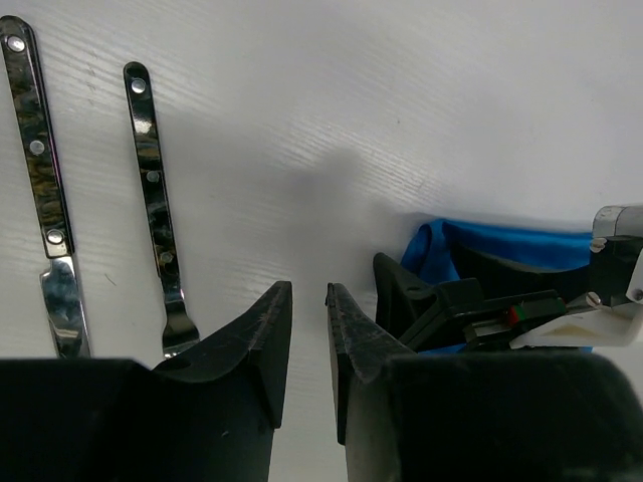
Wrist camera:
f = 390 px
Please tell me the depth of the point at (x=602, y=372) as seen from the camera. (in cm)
about 3.4 centimetres
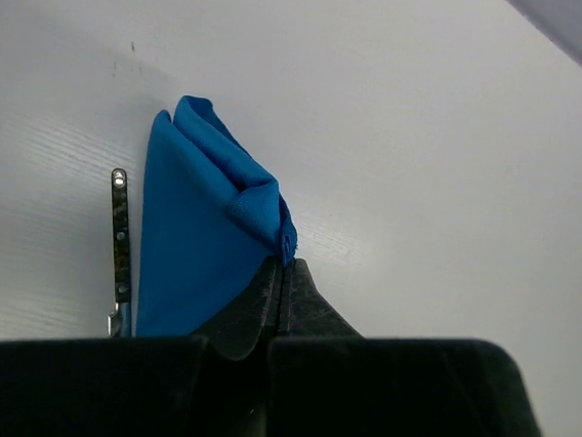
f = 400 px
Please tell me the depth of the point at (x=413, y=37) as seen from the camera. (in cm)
about 46.1 centimetres
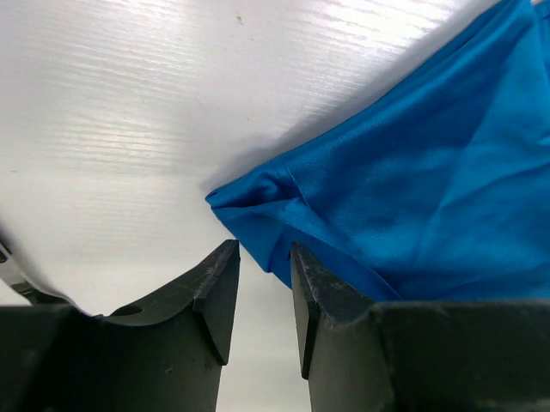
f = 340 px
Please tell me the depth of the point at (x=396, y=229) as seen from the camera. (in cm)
about 21.5 centimetres
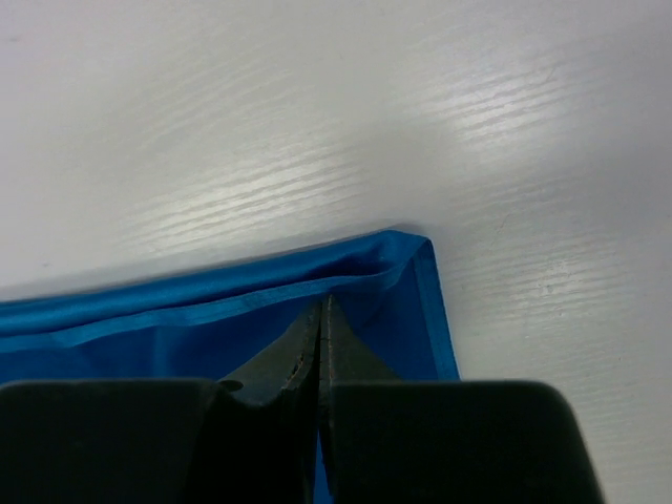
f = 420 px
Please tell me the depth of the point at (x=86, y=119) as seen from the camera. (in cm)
about 17.2 centimetres
